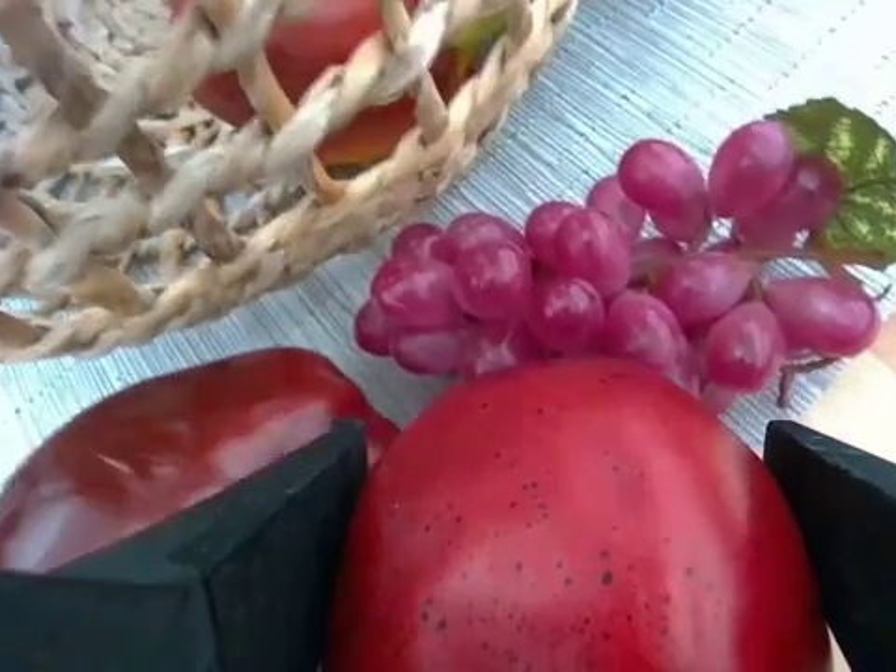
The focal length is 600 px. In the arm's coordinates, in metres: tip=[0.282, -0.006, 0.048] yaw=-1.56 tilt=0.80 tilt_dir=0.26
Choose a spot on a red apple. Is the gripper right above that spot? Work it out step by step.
Red apple: pixel (579, 532)
Going straight down, the gripper lands at: (576, 442)
Offset right in the image ≈ 0.005 m
Offset up in the image ≈ -0.019 m
Image right, in the arm's axes = (cos(yaw), sin(yaw)) = (cos(-1.56), sin(-1.56)) = (0.011, -1.000)
Image up, in the arm's axes = (-sin(yaw), cos(yaw)) = (1.000, 0.011)
Move = offset right × image right + offset up × image up = 0.005 × (0.011, -1.000) + (-0.019) × (1.000, 0.011) = (-0.019, -0.005) m
Target = tip + move = (0.282, -0.006) + (-0.019, -0.005) = (0.263, -0.011) m
Distance to move = √((-0.019)² + (-0.005)²) = 0.01965 m
Lined up (within 0.02 m)? 0.01965 < 0.02, so yes
